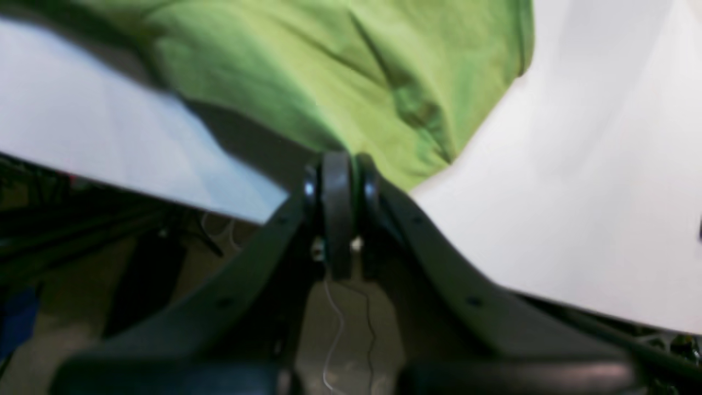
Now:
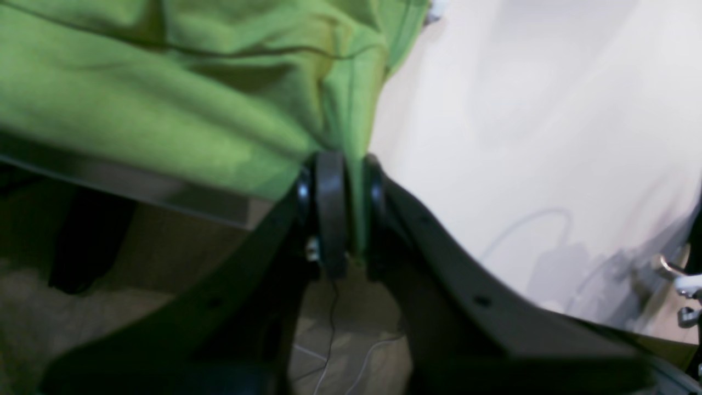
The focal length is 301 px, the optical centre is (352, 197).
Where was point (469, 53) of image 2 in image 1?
[530, 117]
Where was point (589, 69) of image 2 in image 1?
[619, 119]
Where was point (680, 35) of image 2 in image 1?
[686, 85]
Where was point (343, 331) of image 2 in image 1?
[380, 372]
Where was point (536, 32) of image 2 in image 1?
[576, 97]
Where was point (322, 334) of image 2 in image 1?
[361, 376]
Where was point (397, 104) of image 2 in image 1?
[483, 159]
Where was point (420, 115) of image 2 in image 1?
[499, 165]
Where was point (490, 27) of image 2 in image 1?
[543, 97]
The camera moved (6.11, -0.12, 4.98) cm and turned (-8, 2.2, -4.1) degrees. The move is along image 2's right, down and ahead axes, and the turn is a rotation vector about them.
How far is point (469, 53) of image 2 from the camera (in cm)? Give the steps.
Same point in image 1: (530, 117)
Lens distortion: small
With the camera's turn undone = (530, 117) rotated by (8, -2.2, 4.1) degrees = (529, 86)
Shift in x = 529 − 469 = 60 px
Pixels from centre = 529 − 352 = 177 px
Depth = (focal length × move right − pixels from centre × move ahead) ÷ shift = (301 × 6.11 − 177 × 4.98) ÷ 60 = (1839.11 − 881.46) ÷ 60 = 957.65 ÷ 60 = 16.0 cm
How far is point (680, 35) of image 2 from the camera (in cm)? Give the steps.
Same point in image 1: (686, 85)
Lens distortion: too large to triangulate
Depth ≈ 19.9 cm
